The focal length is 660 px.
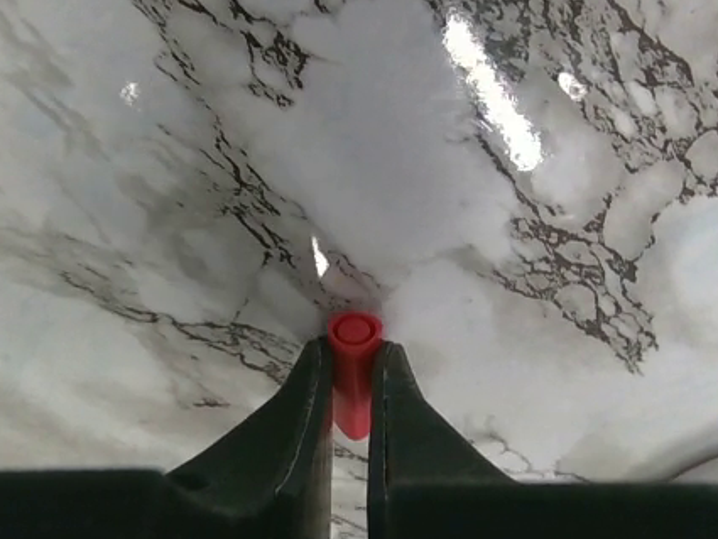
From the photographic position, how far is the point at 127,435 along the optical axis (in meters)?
0.164

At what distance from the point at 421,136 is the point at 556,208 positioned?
0.119 ft

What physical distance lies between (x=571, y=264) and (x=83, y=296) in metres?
0.106

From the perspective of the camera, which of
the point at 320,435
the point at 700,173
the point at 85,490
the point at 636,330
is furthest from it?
the point at 636,330

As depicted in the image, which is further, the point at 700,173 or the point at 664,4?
the point at 700,173

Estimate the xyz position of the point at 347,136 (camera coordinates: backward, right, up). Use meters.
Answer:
(-0.123, -0.002, 0.025)

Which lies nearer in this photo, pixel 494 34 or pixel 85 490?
pixel 85 490

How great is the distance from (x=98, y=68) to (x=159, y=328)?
58 millimetres

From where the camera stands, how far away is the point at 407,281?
147 millimetres

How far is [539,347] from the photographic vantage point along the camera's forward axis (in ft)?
0.547

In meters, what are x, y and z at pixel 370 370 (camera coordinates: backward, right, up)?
(-0.124, 0.002, -0.019)

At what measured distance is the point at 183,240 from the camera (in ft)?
0.432

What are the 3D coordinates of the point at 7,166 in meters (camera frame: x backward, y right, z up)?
(-0.117, -0.061, 0.018)

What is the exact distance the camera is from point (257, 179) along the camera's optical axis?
0.412ft

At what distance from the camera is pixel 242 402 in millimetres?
163

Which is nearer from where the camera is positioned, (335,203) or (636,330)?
(335,203)

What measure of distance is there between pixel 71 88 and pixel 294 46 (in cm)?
3.7

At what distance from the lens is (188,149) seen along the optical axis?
12.0cm

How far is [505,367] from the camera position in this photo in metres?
0.170

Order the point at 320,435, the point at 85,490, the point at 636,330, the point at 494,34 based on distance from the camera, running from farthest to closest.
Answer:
the point at 636,330 → the point at 494,34 → the point at 320,435 → the point at 85,490

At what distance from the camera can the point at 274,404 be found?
0.346 ft

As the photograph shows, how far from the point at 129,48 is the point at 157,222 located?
34 millimetres

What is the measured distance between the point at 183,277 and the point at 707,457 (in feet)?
0.592
